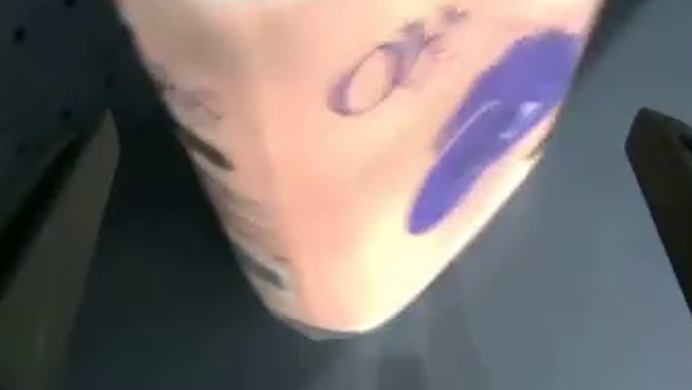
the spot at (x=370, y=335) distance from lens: 275 millimeters
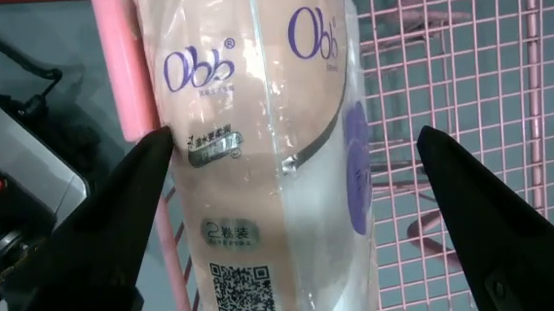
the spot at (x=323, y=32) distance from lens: 143 millimeters
